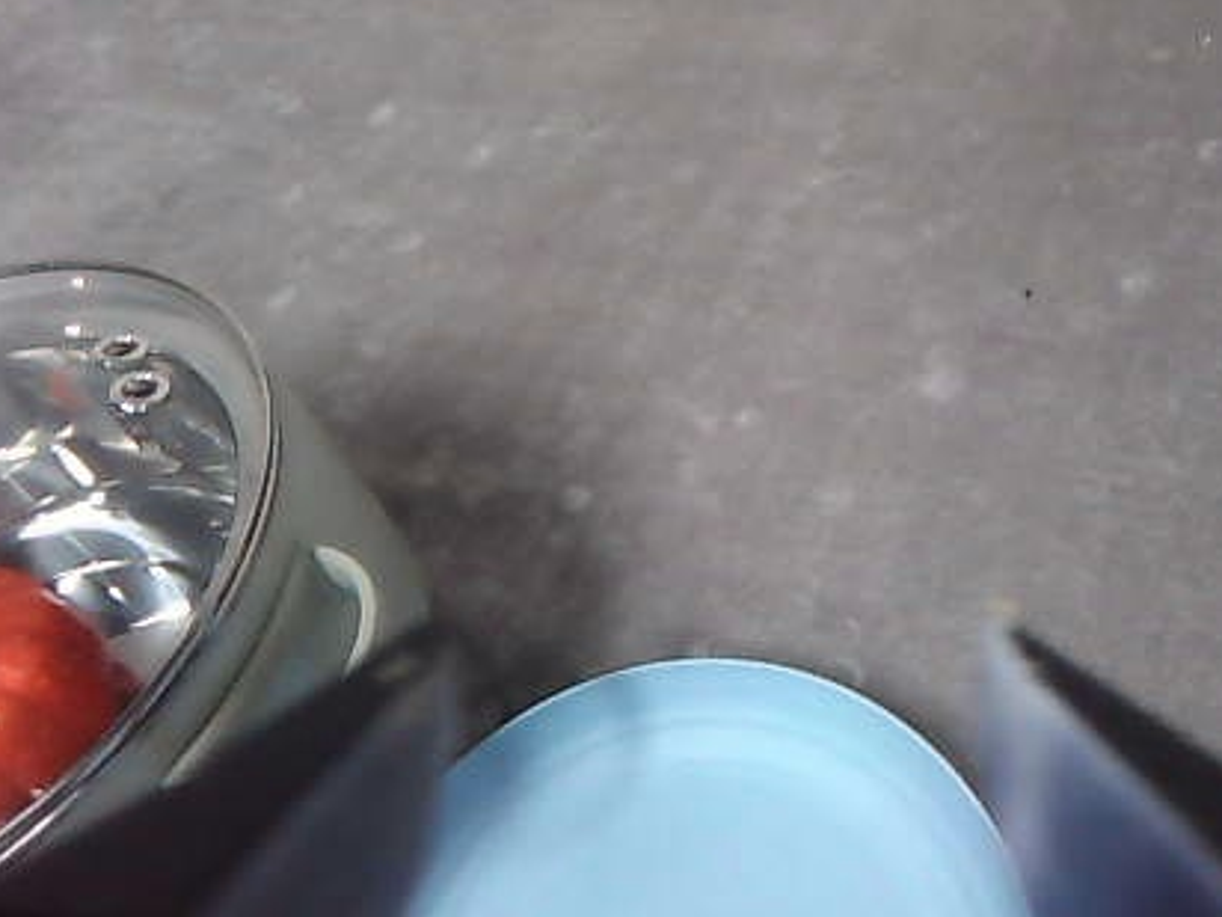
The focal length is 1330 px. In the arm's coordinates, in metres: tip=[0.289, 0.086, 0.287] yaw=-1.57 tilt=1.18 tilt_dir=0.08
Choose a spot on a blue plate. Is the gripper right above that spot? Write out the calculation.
Blue plate: at (728, 873)
Spot straight below the gripper: below the picture
Offset right in the picture ≈ -0.041 m
Offset up in the picture ≈ 0.110 m
Picture right, in the arm's axes = (cos(yaw), sin(yaw)) = (cos(-1.57), sin(-1.57)) = (0.001, -1.000)
Picture up, in the arm's axes = (-sin(yaw), cos(yaw)) = (1.000, 0.001)
Move = offset right × picture right + offset up × picture up = -0.041 × (0.001, -1.000) + 0.110 × (1.000, 0.001) = (0.110, 0.041) m
Goal = tip + move = (0.289, 0.086) + (0.110, 0.041) = (0.399, 0.127) m
Length of the move = √(0.110² + 0.041²) = 0.117 m
Lined up (within 0.02 m)? 0.117 ≥ 0.02, so no
